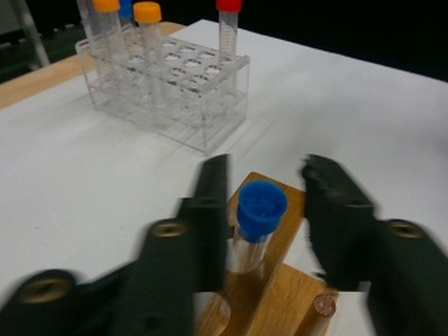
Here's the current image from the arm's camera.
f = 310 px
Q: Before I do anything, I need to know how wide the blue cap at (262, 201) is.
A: Somewhere near 1.2 cm.
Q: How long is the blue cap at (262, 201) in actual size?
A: Best guess, 1.9 cm.
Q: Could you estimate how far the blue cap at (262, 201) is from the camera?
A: The camera is 8.9 cm from the blue cap at (262, 201).
